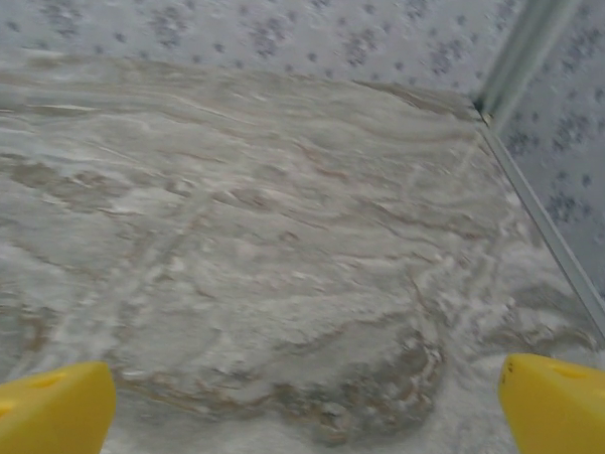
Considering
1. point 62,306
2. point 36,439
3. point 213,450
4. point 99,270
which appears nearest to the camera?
point 36,439

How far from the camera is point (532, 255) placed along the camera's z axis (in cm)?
34.2

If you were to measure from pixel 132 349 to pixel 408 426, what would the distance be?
0.173 meters

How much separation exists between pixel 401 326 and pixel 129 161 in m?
0.269

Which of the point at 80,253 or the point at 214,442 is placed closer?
the point at 214,442

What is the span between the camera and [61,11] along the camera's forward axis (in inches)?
17.22

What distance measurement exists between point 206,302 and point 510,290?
236 millimetres

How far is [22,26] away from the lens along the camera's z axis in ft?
1.467

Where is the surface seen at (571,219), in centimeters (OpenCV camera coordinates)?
(28.6, -0.8, 41.5)

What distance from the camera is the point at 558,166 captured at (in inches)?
17.24

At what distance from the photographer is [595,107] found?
0.395 meters

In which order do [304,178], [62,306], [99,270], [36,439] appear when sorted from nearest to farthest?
[36,439] → [62,306] → [99,270] → [304,178]

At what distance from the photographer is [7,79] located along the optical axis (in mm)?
405

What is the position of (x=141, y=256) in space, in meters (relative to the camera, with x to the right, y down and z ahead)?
(-0.117, 0.021, 0.286)

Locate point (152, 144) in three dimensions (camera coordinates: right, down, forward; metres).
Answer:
(-0.141, -0.078, 0.368)

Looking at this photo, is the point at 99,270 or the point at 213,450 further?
the point at 99,270

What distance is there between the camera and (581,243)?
0.399 m

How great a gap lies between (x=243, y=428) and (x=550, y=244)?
30.8 cm

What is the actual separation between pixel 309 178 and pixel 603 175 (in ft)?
0.943

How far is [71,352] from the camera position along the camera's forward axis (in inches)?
9.21

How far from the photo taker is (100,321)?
249 millimetres

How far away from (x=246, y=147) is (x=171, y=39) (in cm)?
19.8

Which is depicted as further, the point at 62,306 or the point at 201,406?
the point at 62,306
